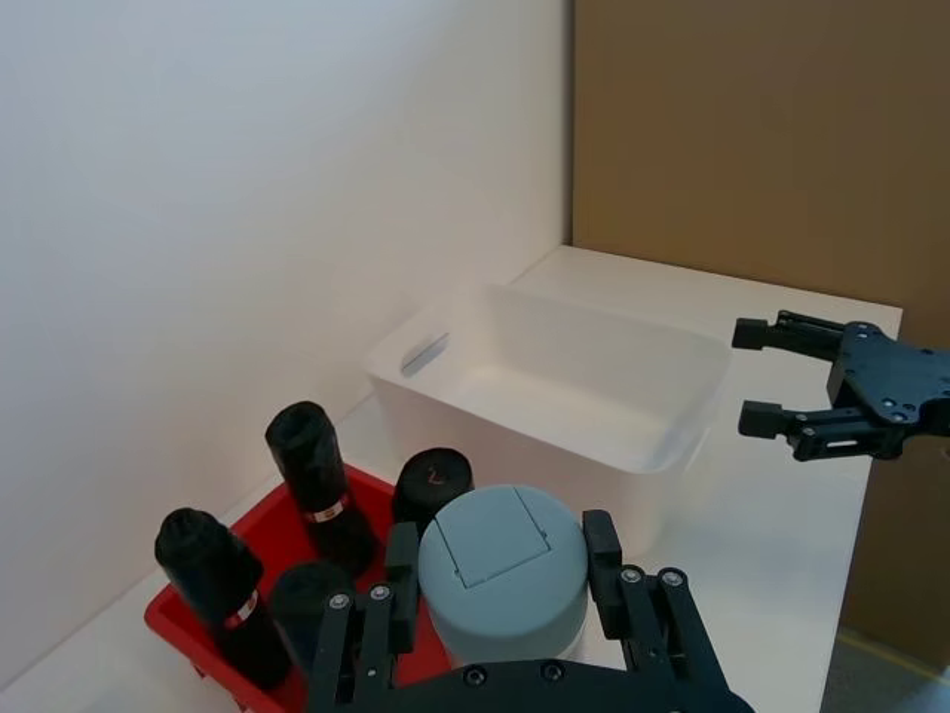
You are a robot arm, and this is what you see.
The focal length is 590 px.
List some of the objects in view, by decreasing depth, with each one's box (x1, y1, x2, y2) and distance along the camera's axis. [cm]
1. white plastic bin: [367, 287, 730, 556], 62.9 cm
2. red plastic tray: [144, 466, 451, 713], 47.0 cm
3. black bottle: [266, 401, 377, 578], 38.7 cm
4. black bottle: [392, 447, 474, 538], 34.6 cm
5. black bottle: [154, 508, 291, 689], 33.7 cm

